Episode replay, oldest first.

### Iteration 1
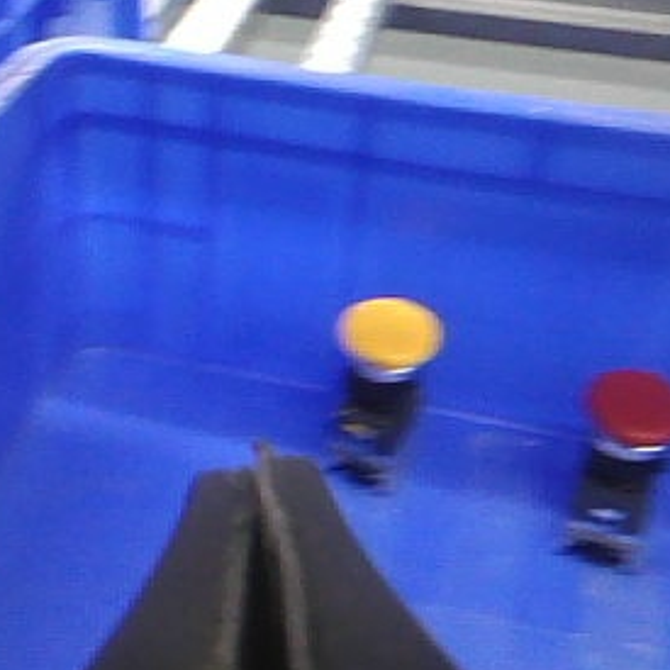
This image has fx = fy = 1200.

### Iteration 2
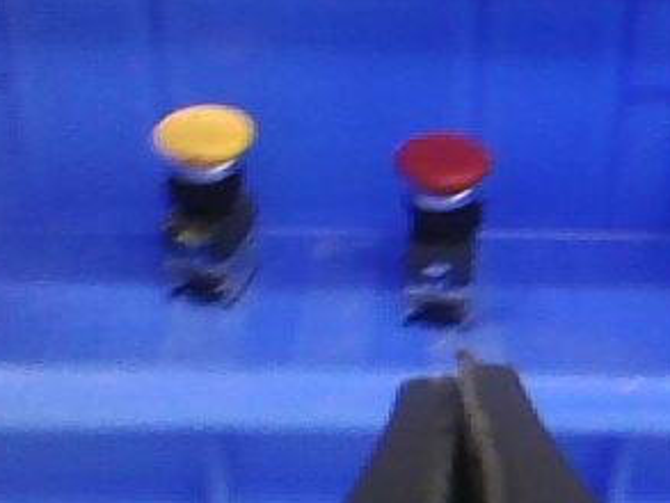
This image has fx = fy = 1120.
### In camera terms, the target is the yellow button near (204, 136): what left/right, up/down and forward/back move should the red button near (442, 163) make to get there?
9.6 cm left, 1.1 cm up, 0.9 cm forward

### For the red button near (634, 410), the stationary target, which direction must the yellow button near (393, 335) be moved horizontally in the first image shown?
right

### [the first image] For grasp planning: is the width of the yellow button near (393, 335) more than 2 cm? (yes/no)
yes

